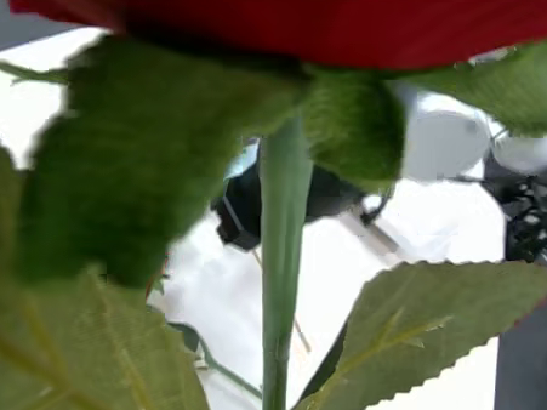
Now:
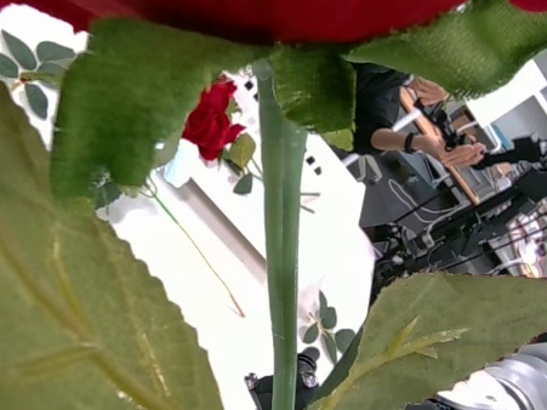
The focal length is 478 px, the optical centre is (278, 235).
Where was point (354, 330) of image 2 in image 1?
hidden
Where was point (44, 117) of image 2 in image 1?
hidden
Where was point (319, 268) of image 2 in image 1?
[442, 236]
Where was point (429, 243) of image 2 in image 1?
out of view
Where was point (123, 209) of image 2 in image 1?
hidden
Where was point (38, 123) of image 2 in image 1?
hidden
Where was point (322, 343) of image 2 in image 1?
hidden
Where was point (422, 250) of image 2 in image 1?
out of view
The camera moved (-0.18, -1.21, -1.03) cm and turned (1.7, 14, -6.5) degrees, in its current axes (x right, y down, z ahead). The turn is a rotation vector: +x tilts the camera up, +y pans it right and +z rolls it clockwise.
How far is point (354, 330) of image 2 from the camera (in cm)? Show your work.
Match in image 1: hidden, so can't triangulate
Depth by eye: about 84.2 cm
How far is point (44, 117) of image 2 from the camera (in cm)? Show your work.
Match in image 1: hidden, so can't triangulate
Depth by eye: about 54.4 cm
